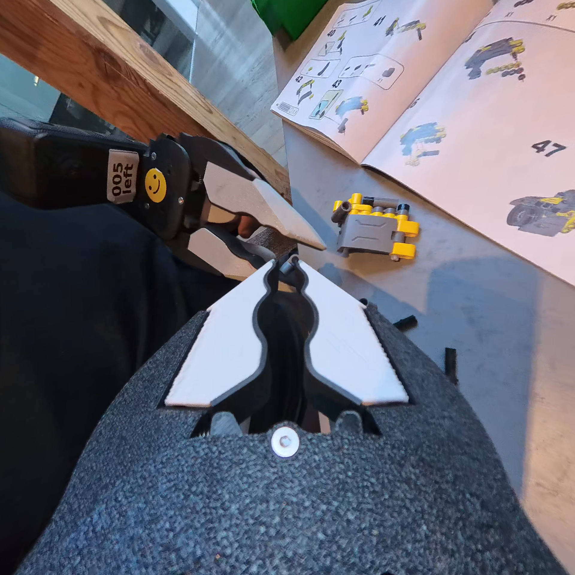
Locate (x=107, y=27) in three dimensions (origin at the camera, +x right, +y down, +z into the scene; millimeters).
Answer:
(-428, -617, 573)

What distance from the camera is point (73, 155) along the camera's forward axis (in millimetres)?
140

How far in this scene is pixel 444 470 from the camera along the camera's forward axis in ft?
0.166

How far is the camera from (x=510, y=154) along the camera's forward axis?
0.450 feet

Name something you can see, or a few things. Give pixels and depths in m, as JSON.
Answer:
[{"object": "grey-and-yellow sub-assembly", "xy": [378, 228], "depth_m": 0.163}, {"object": "smiley sticker", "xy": [155, 185], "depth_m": 0.193}]

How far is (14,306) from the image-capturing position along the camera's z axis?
17.9 cm

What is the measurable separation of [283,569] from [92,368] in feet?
0.740

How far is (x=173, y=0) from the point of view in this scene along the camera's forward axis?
3.202m

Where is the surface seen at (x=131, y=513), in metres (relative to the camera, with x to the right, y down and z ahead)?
(-0.027, 0.039, 0.042)

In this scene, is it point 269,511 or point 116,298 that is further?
point 116,298

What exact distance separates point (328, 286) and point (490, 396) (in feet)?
0.332

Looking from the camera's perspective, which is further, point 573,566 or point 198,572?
point 573,566

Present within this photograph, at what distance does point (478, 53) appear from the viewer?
0.497 ft

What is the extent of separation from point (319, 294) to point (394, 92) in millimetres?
187

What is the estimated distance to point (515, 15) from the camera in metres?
0.143

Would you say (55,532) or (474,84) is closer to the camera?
(55,532)

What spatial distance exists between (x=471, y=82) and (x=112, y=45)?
2.620ft

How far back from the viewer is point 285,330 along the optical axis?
0.323 meters
